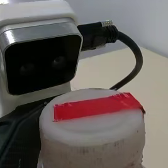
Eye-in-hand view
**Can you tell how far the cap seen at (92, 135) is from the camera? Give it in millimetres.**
79 mm.

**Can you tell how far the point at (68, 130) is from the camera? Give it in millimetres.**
82 mm.

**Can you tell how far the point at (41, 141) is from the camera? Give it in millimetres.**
88 mm.

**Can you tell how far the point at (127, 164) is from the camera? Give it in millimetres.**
81 mm.

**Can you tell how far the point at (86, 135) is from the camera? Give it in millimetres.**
79 mm.

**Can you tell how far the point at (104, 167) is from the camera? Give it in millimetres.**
79 mm.

